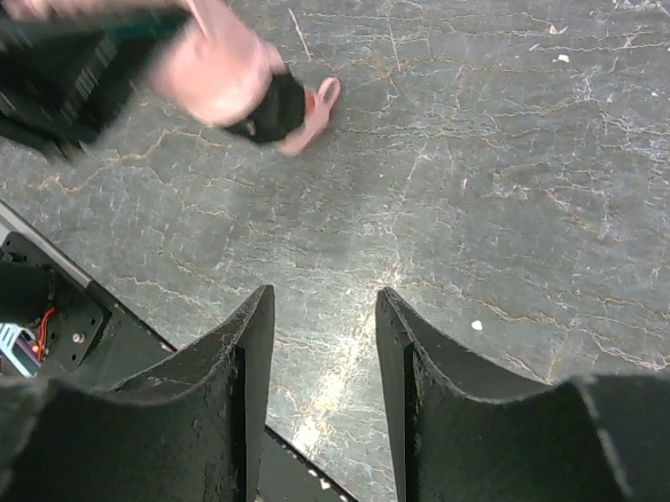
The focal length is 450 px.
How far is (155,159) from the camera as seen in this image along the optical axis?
0.462 m

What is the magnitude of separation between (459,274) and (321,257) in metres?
0.110

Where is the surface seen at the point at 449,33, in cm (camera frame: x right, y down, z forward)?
(9.3, -17.7, 36.1)

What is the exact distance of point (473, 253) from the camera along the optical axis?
1.054 ft

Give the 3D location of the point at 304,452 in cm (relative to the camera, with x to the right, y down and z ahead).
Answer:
(-2.3, 15.2, 34.1)

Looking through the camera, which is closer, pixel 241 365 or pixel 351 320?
pixel 241 365

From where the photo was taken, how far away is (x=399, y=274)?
339 mm

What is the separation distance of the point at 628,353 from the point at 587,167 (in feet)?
0.403

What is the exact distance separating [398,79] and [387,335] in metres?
0.306

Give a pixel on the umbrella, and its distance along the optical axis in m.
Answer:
(212, 73), 0.247 m

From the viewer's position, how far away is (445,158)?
34.2 centimetres

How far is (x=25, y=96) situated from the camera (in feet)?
0.653

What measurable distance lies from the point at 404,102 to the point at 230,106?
0.157 meters

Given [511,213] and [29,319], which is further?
[29,319]

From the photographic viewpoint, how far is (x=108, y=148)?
1.621ft

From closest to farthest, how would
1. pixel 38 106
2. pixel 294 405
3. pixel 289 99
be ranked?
1. pixel 38 106
2. pixel 289 99
3. pixel 294 405

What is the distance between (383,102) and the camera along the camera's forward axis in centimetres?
37.2

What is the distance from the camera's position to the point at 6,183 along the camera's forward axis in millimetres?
556
